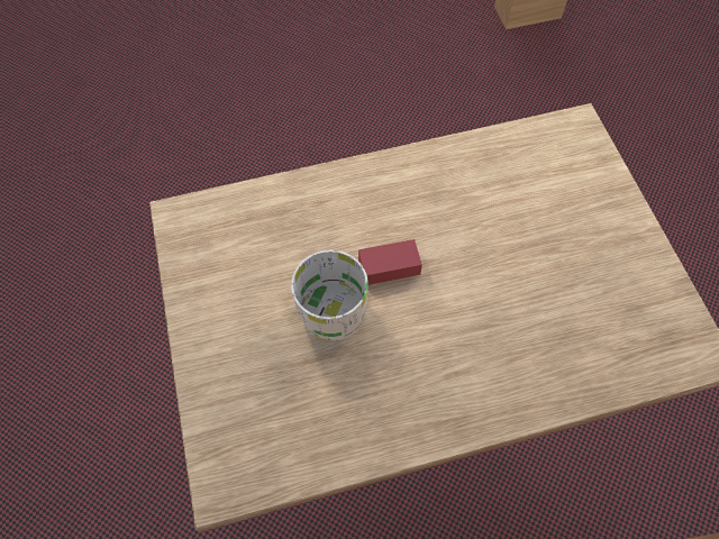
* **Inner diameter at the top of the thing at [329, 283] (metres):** 0.103
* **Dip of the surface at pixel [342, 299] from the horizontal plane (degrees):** 0
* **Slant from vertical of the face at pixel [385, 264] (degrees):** 90
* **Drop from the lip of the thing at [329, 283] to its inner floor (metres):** 0.097
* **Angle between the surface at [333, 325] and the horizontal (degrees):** 89
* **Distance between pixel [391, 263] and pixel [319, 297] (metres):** 0.124
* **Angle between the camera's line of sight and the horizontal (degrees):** 63
